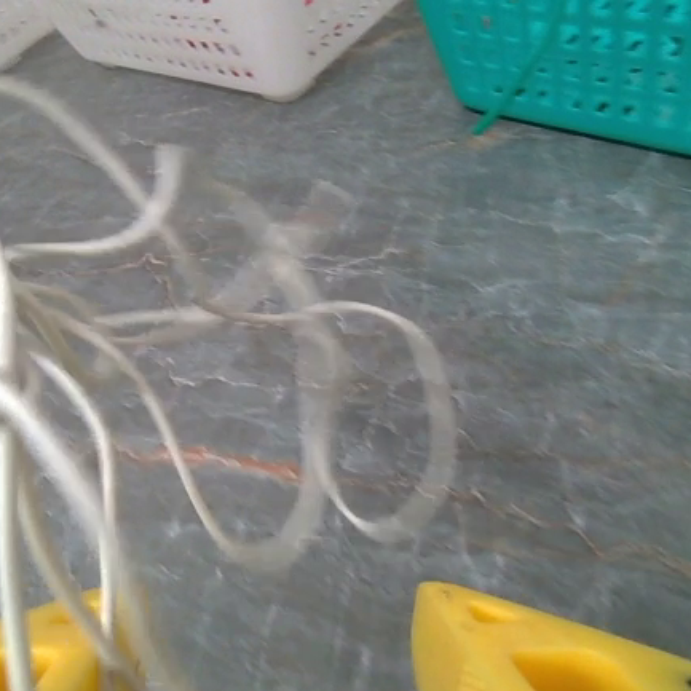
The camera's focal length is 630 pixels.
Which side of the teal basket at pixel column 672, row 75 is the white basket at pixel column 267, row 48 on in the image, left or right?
Left
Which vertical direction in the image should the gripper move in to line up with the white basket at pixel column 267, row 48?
Up
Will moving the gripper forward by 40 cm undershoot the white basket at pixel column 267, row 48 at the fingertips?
No
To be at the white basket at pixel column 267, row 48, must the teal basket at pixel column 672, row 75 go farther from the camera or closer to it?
Farther
